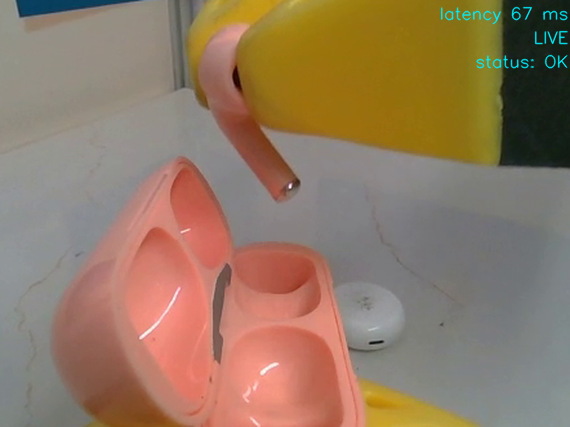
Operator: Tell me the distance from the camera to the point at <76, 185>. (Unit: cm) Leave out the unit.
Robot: 47.8
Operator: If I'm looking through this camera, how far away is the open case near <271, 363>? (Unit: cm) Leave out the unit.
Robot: 7.6
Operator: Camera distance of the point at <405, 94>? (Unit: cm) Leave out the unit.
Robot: 7.4
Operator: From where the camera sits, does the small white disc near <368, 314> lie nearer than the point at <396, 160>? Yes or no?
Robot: yes
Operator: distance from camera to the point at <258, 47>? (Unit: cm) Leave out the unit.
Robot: 7.5
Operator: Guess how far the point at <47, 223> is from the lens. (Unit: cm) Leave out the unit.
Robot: 41.4
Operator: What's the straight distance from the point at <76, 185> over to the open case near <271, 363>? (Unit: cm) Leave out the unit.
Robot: 45.1
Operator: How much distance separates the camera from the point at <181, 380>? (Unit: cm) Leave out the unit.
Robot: 6.2
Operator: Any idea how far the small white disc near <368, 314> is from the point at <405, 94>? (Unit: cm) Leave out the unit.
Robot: 23.5
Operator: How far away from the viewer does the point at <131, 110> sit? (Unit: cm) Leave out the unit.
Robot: 67.9
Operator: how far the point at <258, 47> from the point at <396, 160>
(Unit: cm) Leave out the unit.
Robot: 48.9
